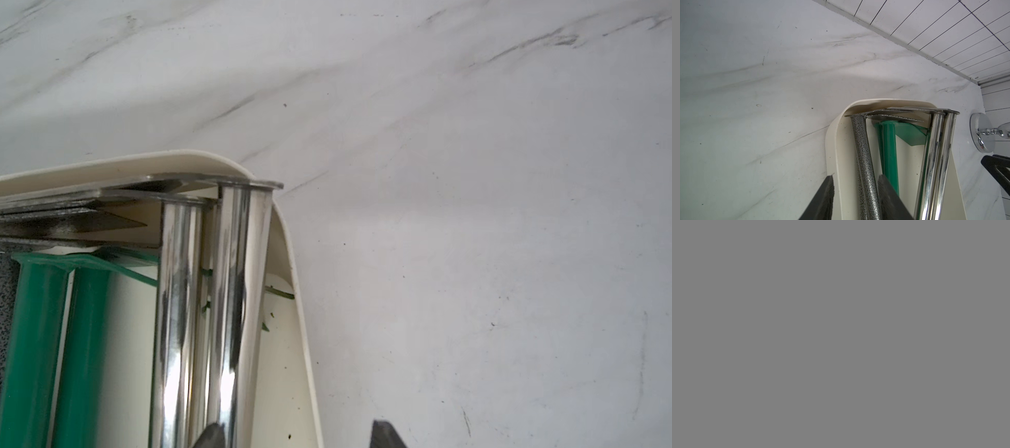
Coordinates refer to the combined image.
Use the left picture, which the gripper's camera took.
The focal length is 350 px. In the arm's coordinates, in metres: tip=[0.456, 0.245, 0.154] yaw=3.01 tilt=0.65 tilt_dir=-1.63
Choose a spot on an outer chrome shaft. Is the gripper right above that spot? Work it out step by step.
Outer chrome shaft: at (235, 310)
Spot straight below the gripper: (313, 369)
Error right in the picture ≈ -0.032 m
Error up in the picture ≈ 0.034 m
Picture right, in the arm's axes = (cos(yaw), sin(yaw)) = (cos(3.01), sin(3.01)) = (-0.991, 0.131)
Picture up, in the arm's axes = (-sin(yaw), cos(yaw)) = (-0.131, -0.991)
Move = error right × picture right + error up × picture up = -0.032 × (-0.991, 0.131) + 0.034 × (-0.131, -0.991) = (0.027, -0.038) m
New position = tip + move = (0.456, 0.245) + (0.027, -0.038) = (0.483, 0.207) m
Length of the move = √(0.027² + (-0.038)²) = 0.047 m
Lined up (within 0.02 m)? 0.047 ≥ 0.02, so no
